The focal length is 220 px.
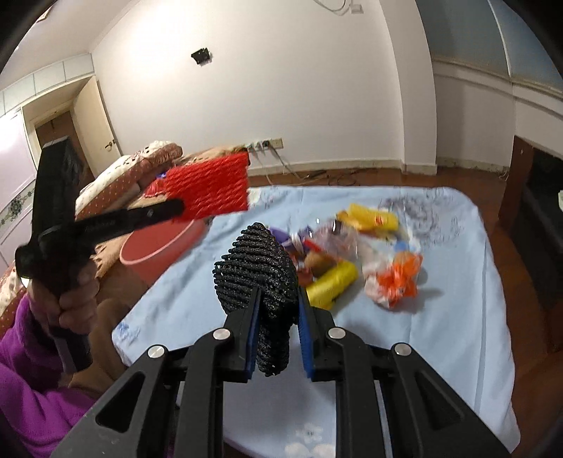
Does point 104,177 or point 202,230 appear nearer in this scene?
point 202,230

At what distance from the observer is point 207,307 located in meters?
0.281

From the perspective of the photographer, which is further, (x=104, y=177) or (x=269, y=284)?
(x=104, y=177)

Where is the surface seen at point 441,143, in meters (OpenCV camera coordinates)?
(1.372, -0.810, 1.331)

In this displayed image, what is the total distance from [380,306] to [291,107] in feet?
5.591

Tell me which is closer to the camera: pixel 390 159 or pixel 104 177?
pixel 104 177

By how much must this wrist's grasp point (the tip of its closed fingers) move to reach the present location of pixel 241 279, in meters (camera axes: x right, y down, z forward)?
(-0.027, -0.009, 0.015)

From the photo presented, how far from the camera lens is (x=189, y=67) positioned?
54.50 inches

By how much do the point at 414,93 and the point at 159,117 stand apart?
236.2cm

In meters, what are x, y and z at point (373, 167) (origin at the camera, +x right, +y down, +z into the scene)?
(0.779, -0.590, 1.609)

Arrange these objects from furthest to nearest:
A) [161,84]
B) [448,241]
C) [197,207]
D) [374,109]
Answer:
[161,84] → [374,109] → [448,241] → [197,207]

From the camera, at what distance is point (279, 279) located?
123mm

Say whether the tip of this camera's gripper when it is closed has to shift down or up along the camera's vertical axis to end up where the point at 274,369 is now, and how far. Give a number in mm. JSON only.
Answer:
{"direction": "down", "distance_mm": 42}

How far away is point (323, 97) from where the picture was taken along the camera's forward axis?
4.532 feet

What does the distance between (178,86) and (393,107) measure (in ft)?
6.265

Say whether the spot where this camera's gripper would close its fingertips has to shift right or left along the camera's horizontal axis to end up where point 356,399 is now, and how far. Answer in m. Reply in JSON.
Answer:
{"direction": "right", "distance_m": 0.020}

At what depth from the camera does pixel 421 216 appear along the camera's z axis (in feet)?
1.036

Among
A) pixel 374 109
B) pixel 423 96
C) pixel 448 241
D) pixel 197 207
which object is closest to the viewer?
pixel 197 207

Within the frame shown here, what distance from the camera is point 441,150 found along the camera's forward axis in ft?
4.474

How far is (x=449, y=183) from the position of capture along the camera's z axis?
1.236 meters

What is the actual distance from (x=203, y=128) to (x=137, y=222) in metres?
2.039

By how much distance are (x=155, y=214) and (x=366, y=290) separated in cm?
23.5

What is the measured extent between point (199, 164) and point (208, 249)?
20.1 cm

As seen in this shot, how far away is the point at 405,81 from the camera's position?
99.4cm

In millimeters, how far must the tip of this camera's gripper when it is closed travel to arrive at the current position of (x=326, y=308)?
121

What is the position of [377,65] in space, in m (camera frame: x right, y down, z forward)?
(0.706, -1.255, 1.071)

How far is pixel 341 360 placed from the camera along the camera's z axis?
6.5cm
